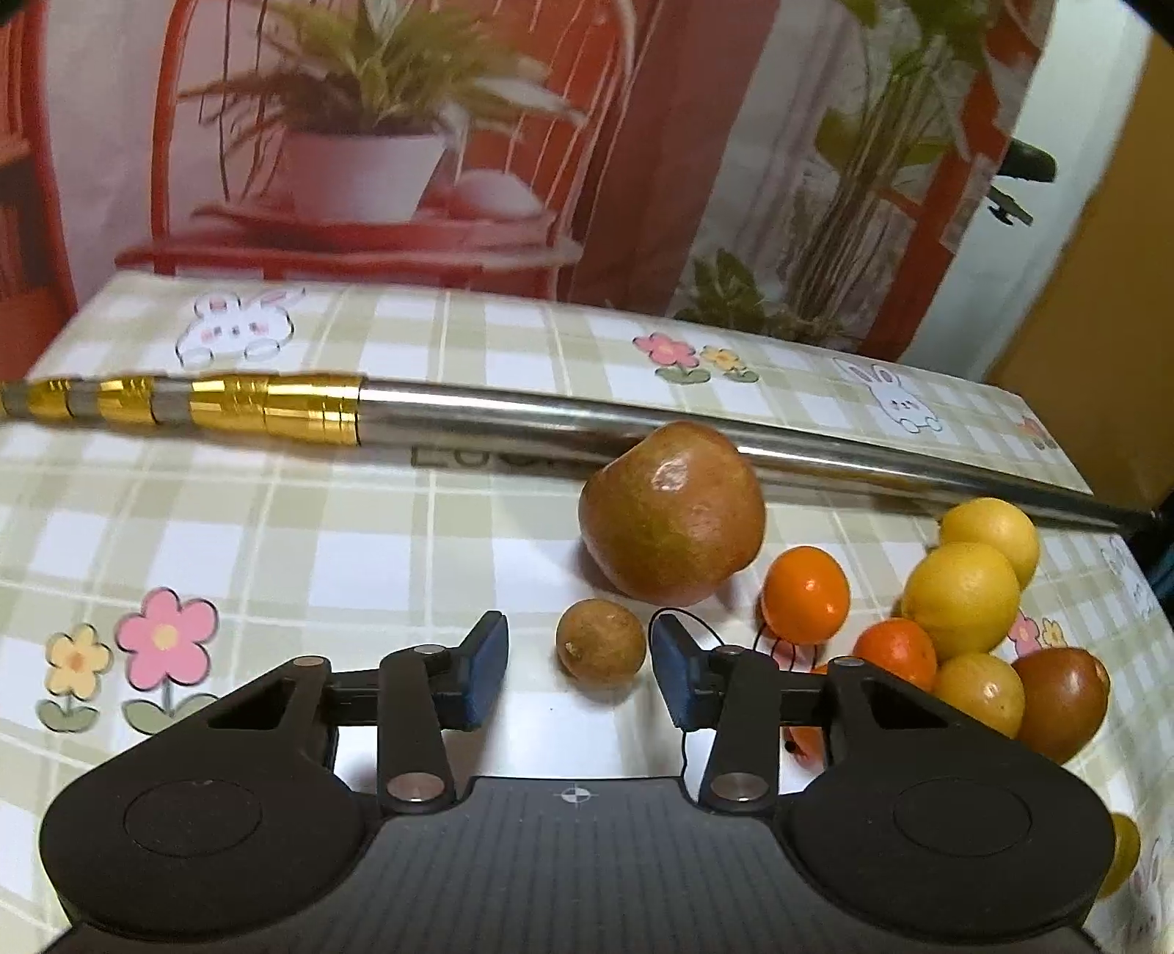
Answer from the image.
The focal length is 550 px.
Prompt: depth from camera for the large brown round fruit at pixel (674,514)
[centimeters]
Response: 17 cm

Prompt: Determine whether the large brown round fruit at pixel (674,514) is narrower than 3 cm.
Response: no

